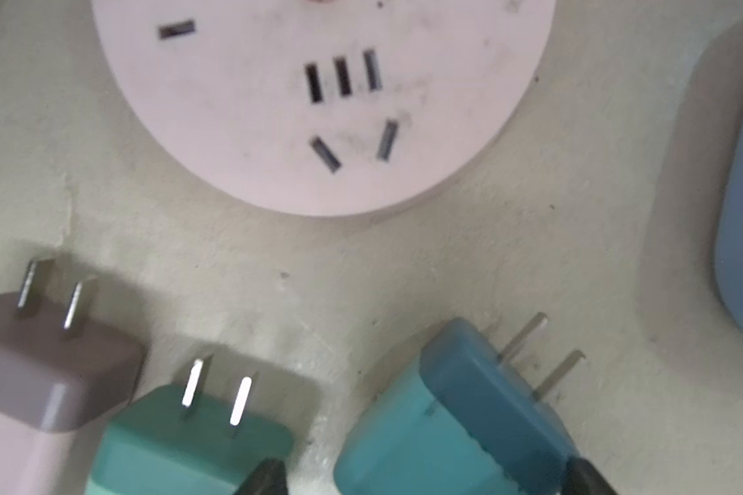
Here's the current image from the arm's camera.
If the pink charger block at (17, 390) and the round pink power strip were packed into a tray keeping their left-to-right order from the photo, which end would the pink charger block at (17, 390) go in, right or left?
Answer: Left
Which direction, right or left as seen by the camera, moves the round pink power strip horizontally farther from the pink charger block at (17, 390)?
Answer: Right
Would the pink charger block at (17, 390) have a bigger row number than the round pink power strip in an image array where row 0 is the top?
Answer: Yes
